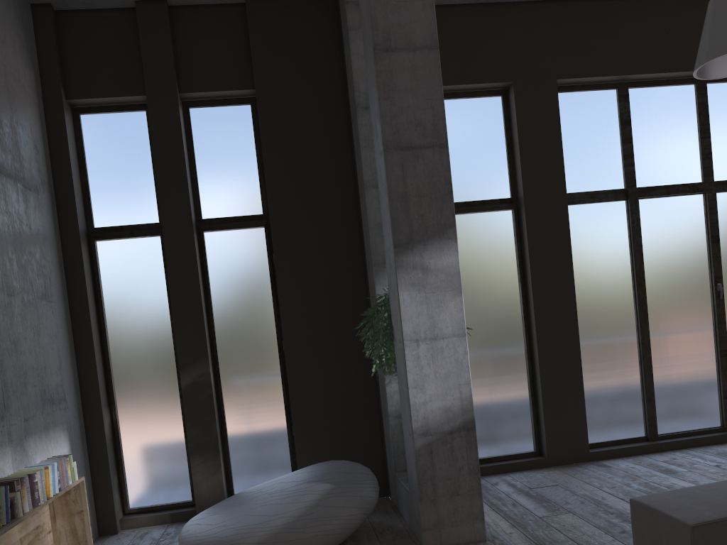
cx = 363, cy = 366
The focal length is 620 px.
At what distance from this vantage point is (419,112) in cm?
467

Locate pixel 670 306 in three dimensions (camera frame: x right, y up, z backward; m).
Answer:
(3.61, 0.71, -7.33)

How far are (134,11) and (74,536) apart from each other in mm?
4965

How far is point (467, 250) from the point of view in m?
7.00

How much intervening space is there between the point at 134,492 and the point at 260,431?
4.71ft

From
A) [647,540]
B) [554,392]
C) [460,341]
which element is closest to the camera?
[647,540]

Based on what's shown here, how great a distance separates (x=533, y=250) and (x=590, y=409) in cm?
197

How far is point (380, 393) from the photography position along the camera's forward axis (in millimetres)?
6226

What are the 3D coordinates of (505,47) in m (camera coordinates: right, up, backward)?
(1.54, 3.47, -6.77)

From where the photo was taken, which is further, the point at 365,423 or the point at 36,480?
the point at 365,423

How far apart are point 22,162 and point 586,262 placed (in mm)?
5800

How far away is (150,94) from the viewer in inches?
238

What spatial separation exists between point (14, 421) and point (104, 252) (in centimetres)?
237

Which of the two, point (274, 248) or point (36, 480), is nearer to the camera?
point (36, 480)

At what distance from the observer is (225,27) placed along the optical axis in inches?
244

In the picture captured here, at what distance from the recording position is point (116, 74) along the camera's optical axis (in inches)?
240

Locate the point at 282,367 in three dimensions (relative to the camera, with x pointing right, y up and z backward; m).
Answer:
(-0.85, -0.02, -6.54)

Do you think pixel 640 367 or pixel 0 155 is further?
pixel 640 367

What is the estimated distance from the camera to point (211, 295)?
6.49 metres

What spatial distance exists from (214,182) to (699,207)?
5.57 m

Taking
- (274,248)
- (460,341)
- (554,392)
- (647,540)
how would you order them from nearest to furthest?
1. (647,540)
2. (460,341)
3. (274,248)
4. (554,392)

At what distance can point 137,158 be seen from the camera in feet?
20.8

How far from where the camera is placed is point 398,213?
15.3 feet
